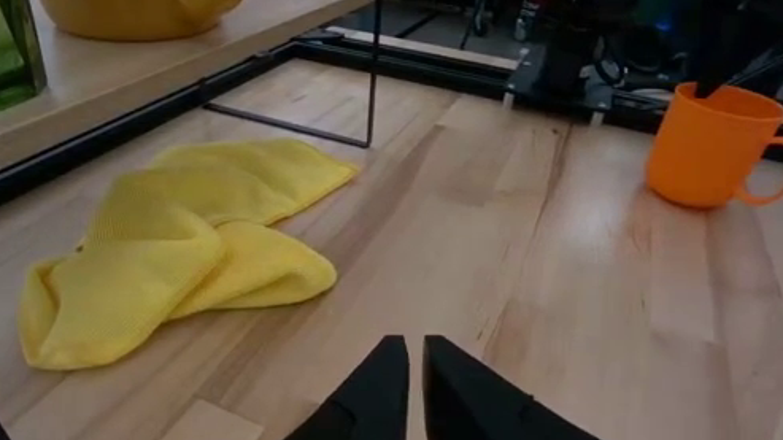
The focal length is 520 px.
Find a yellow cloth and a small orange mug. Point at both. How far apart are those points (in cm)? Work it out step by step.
Yellow cloth: at (181, 254), depth: about 29.8 cm
Small orange mug: at (717, 129), depth: about 43.2 cm
Difference in the image plane: about 41.8 cm
Depth difference = 43.2 - 29.8 = 13.4 cm
Total distance = sqrt(difference in the image plane^2 + depth difference^2) = sqrt(41.8^2 + 13.4^2) = 43.9 cm
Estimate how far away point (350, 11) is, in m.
0.412
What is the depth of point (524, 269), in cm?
38.9
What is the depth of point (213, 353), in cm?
30.5
